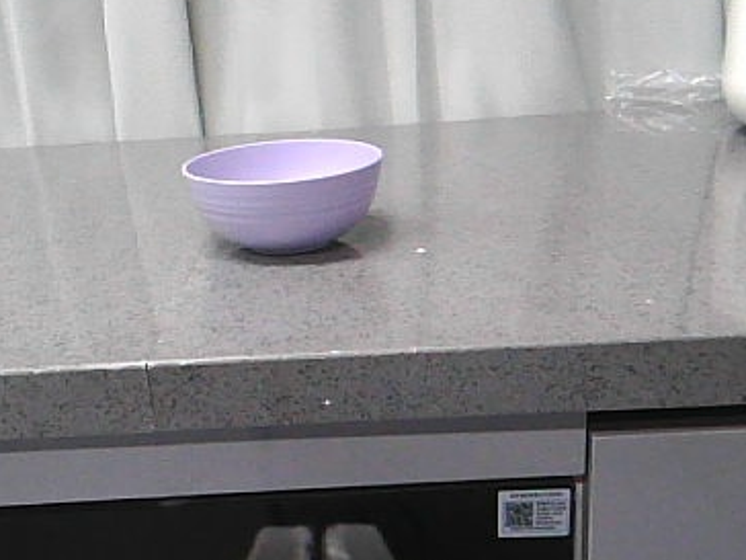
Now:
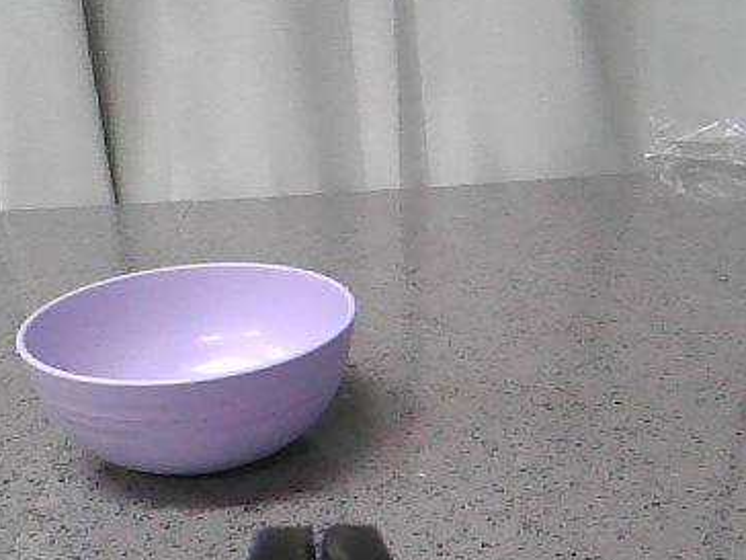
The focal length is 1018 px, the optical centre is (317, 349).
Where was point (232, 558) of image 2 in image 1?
[312, 281]
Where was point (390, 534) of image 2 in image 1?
[400, 270]
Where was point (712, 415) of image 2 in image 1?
[601, 224]
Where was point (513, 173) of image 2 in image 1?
[504, 112]
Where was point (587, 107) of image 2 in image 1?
[560, 61]
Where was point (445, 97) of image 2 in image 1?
[453, 54]
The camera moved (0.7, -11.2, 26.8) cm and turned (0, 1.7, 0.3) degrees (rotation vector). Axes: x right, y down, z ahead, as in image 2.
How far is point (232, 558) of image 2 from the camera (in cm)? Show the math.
In image 1: (312, 281)
Lens distortion: small
With the camera's turn undone = (312, 281) rotated by (0, -1.7, -0.3) degrees = (281, 281)
Shift in y = 281 - 558 = -277 px
Pixels from centre = 281 - 349 = -68 px
Depth = (focal length * move down - pixels from centre * move ahead) / shift = (1018 * (-11.2) - (-68) * 26.8) / (-277) = (-11401.6 - (-1822.4)) / (-277) = -9579.2 / (-277) = 34.6 cm
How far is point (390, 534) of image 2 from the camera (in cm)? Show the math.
In image 1: (400, 270)
Lens distortion: small
With the camera's turn undone = (400, 270) rotated by (0, -1.7, -0.3) degrees = (369, 270)
Shift in y = 270 - 534 = -264 px
Pixels from centre = 270 - 349 = -79 px
Depth = (focal length * move down - pixels from centre * move ahead) / shift = (1018 * (-11.2) - (-79) * 26.8) / (-264) = (-11401.6 - (-2117.2)) / (-264) = -9284.4 / (-264) = 35.2 cm
